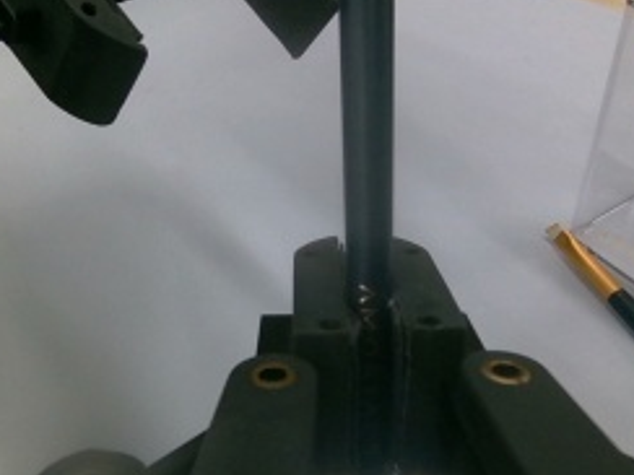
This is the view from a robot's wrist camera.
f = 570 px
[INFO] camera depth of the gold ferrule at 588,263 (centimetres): 22
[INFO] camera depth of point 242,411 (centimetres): 6
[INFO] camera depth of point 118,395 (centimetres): 21
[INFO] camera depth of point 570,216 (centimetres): 25
